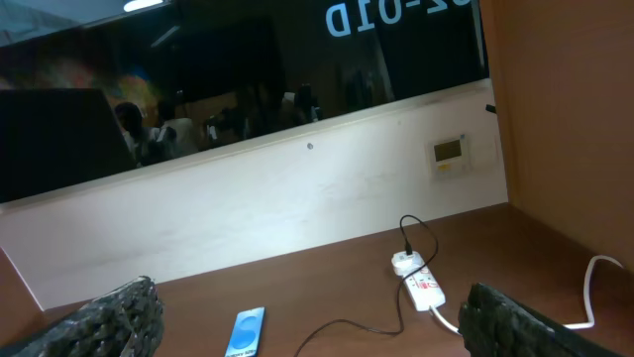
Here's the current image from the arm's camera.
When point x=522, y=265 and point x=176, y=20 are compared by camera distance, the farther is point x=176, y=20.
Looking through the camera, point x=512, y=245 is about 31.9 inches away.
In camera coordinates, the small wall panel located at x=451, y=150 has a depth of 38.1 inches.
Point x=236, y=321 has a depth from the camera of 31.2 inches.
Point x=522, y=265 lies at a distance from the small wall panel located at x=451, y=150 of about 14.7 inches.
